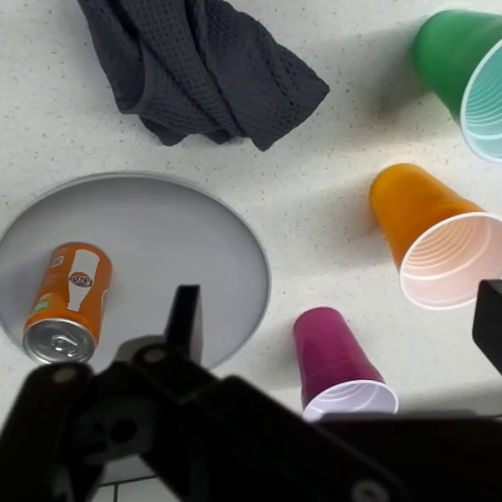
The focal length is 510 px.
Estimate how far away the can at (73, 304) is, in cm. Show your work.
Real span ≈ 5.2 cm
Endpoints: (36, 297), (102, 310)
Span in the image = sqrt((102 - 36)^2 + (310 - 297)^2) = 67 px
Depth = focal length * real span / span in the image = 510 * 5.2 / 67 = 39.6 cm
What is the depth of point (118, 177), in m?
0.418
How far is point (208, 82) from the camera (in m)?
0.319
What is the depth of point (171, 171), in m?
0.439
